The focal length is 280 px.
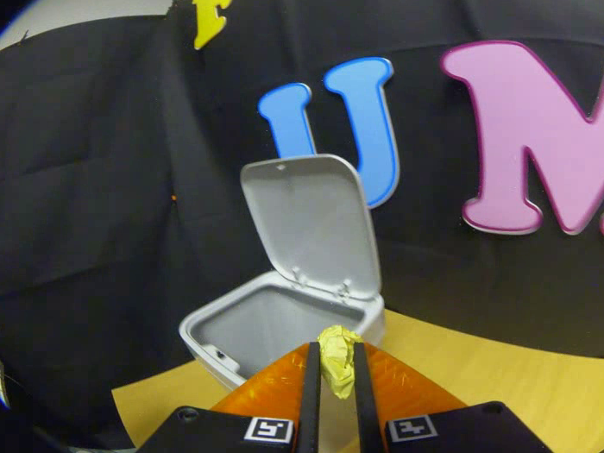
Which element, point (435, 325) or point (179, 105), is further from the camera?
point (179, 105)

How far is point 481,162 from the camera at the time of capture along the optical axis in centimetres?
31.0

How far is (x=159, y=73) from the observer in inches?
26.18

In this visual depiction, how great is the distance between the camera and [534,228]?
0.930 feet

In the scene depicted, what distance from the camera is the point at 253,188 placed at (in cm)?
39.1

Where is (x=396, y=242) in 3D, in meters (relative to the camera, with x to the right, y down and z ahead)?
(0.177, 0.033, 0.498)

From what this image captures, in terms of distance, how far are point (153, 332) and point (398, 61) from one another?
123.7 cm

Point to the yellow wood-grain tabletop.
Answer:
(530, 393)

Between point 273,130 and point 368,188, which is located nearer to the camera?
point 368,188

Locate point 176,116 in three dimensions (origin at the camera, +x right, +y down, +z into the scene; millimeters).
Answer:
(-430, -415, 797)

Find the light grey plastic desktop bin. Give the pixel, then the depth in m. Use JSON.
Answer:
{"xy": [279, 323], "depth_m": 0.447}

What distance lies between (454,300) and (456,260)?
117mm

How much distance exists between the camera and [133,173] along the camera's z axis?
76.6 cm

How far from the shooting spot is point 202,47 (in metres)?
0.644

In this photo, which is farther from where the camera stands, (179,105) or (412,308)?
(179,105)

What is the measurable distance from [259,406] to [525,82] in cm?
41.2

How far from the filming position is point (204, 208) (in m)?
0.936

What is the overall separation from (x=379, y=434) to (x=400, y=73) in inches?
17.62

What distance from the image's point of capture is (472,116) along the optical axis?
291 millimetres
